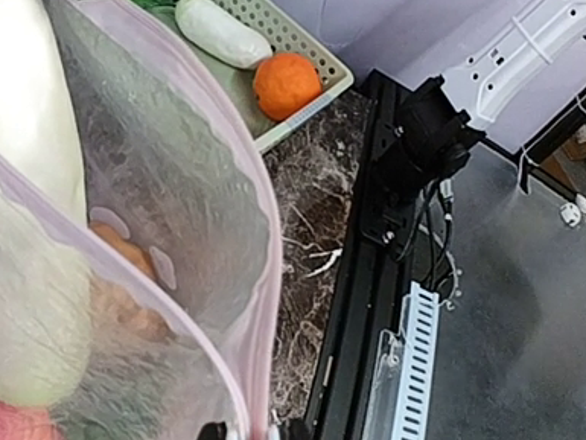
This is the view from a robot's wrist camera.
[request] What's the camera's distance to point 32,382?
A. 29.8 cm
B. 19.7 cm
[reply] B.
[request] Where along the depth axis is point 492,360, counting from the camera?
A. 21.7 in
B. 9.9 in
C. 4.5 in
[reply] A.
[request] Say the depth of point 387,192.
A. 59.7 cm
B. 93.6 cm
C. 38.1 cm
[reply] A.
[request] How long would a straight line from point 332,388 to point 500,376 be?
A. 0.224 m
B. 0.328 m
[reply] A.
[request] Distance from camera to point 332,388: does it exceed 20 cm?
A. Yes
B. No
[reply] A.
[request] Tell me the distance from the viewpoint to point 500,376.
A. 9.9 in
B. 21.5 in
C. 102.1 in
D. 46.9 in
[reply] B.
